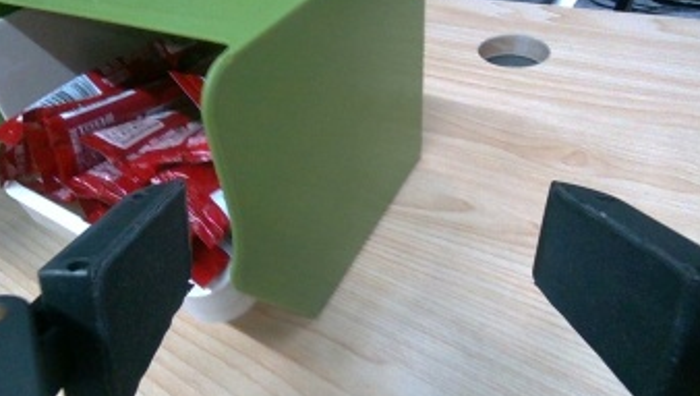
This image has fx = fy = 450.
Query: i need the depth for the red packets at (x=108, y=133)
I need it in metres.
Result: 0.154 metres
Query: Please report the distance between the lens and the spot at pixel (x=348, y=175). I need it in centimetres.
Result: 18.3 centimetres
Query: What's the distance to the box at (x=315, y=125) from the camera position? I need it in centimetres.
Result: 14.7 centimetres
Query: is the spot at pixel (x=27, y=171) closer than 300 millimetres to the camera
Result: yes
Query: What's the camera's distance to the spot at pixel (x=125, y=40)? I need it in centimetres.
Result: 21.1 centimetres
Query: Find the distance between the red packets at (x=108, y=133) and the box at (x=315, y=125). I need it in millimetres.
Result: 75 millimetres
